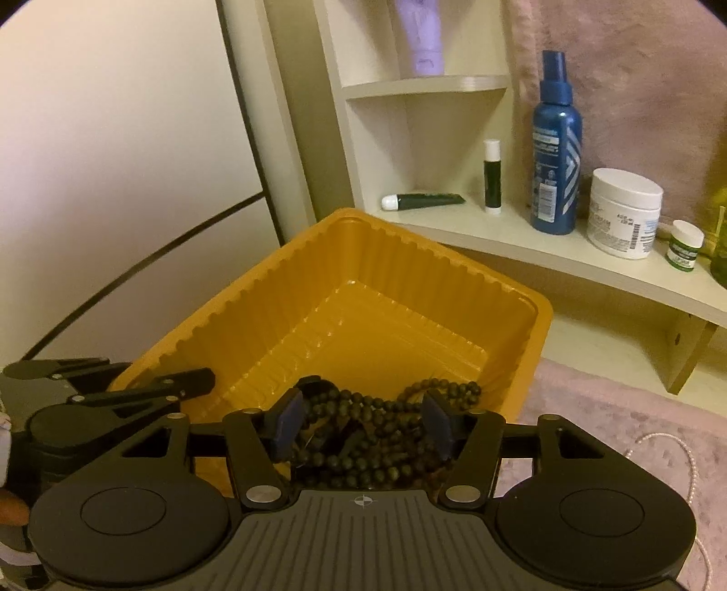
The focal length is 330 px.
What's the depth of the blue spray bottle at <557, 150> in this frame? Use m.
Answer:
About 0.207 meters
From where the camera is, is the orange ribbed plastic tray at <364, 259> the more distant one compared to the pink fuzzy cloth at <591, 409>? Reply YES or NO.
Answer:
YES
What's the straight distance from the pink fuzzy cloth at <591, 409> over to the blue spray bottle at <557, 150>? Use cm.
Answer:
About 20.7 centimeters
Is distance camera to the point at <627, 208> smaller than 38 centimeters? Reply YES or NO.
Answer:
YES
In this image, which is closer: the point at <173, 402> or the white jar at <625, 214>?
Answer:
The point at <173, 402>
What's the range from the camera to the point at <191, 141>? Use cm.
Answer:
About 35.8 centimeters
